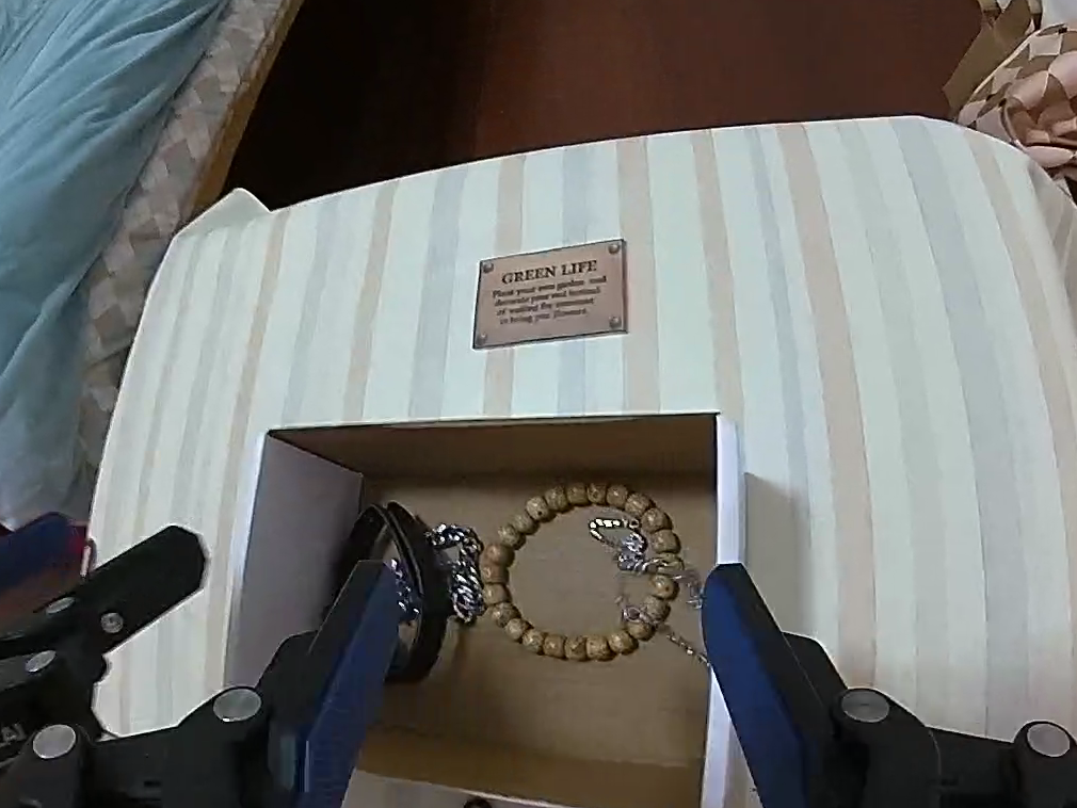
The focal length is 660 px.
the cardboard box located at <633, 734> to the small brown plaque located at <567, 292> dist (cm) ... 19.5
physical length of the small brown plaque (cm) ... 7.2
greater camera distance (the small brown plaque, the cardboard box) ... small brown plaque
